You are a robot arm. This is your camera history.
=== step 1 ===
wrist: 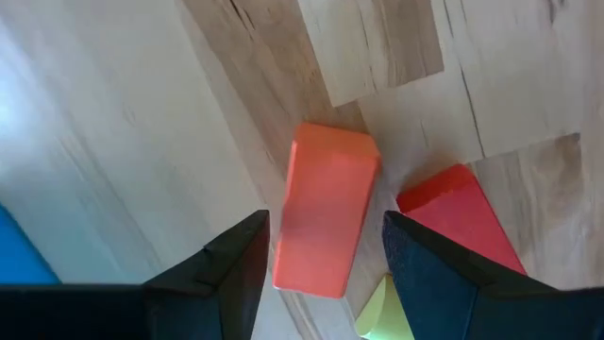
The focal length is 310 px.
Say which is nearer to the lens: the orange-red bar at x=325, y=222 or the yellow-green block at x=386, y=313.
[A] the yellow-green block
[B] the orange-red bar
[B]
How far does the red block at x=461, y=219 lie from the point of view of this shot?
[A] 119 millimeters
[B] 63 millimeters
[A]
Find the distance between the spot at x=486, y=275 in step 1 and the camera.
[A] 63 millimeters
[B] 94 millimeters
[A]
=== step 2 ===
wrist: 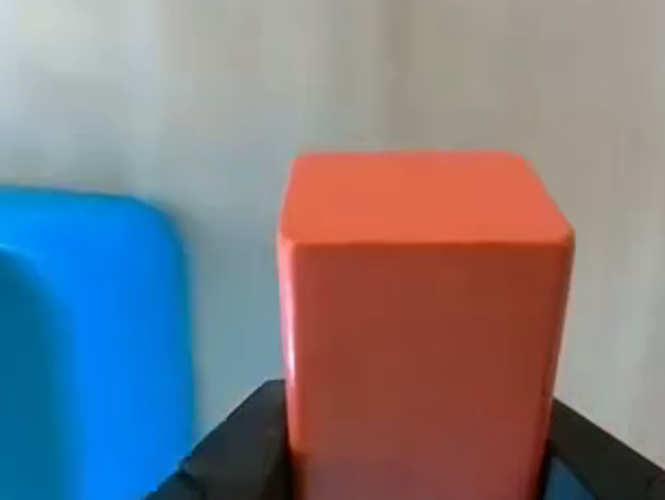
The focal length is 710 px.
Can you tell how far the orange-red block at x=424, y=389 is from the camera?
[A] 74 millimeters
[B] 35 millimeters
[A]
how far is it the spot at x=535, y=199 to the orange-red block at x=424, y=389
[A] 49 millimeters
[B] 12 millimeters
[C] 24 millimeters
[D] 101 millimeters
[C]
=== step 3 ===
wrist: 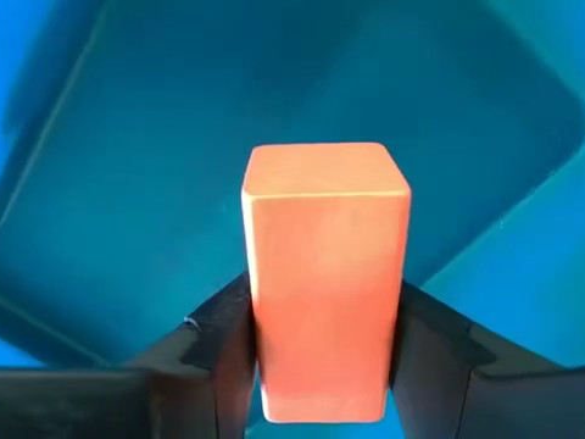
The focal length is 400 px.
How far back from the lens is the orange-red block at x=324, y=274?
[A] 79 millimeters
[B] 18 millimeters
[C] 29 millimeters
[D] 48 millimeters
[A]
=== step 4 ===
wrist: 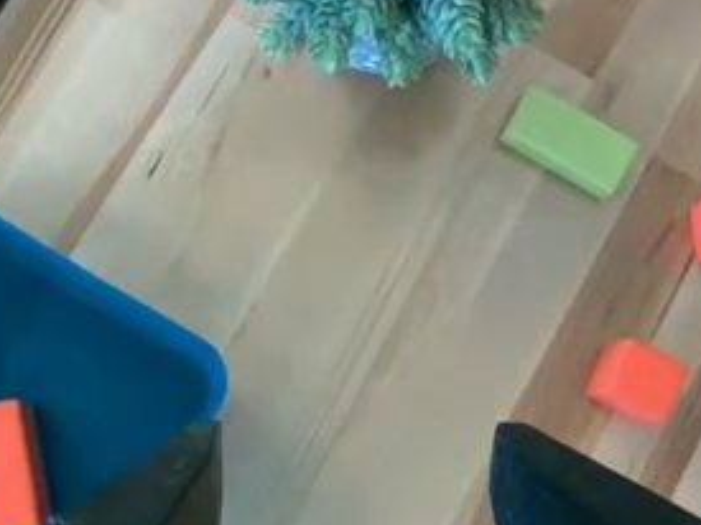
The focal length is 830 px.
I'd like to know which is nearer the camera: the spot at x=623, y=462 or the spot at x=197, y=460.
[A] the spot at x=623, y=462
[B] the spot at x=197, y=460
[B]
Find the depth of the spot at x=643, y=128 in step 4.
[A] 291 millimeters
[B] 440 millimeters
[B]
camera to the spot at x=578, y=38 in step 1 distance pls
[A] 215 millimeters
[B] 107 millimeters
[B]
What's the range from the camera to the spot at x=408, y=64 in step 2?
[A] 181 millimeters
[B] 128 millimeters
[A]
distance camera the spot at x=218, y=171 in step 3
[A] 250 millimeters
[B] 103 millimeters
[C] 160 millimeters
[C]
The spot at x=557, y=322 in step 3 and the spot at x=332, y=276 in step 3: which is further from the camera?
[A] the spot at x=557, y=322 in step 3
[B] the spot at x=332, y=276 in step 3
[A]
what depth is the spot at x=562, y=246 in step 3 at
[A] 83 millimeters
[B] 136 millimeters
[B]
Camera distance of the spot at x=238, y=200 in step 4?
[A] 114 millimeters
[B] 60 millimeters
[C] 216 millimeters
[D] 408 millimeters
[D]
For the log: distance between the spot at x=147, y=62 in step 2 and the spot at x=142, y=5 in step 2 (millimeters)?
15 millimeters.
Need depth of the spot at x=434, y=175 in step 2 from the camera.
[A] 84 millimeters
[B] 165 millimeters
[A]
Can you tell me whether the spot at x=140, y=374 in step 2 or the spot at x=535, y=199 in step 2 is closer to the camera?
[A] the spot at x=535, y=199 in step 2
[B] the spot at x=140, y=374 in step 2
[A]
